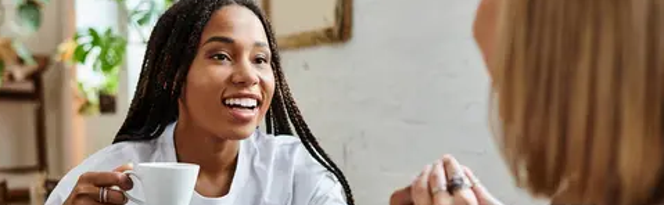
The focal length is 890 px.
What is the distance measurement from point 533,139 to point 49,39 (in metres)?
5.64

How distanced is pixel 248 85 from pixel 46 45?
16.3 feet

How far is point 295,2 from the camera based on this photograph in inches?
87.9

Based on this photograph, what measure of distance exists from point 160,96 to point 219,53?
0.44 ft

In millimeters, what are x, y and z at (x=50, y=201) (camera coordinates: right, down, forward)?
(-396, 139, 1244)

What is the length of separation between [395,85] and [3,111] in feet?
14.9

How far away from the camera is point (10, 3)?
5678mm

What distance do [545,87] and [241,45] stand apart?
0.72 metres

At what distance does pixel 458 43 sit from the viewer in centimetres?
162

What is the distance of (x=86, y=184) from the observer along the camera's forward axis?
108 cm

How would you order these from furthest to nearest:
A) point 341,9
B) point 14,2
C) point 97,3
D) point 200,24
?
1. point 14,2
2. point 97,3
3. point 341,9
4. point 200,24

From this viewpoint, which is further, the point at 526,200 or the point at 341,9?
the point at 341,9

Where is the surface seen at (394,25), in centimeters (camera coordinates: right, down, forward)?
(13, -16, 183)

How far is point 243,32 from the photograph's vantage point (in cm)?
130

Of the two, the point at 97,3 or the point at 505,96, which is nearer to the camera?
the point at 505,96

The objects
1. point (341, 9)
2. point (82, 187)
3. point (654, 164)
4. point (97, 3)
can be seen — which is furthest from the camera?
point (97, 3)

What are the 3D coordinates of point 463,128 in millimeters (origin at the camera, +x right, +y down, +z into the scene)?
(239, 47, 1609)

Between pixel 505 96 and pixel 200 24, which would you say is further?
pixel 200 24

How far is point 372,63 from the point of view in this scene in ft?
6.30

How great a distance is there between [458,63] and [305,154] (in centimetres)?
37

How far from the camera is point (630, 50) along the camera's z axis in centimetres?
59

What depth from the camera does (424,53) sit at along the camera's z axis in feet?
5.68

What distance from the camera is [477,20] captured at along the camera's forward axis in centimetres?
74
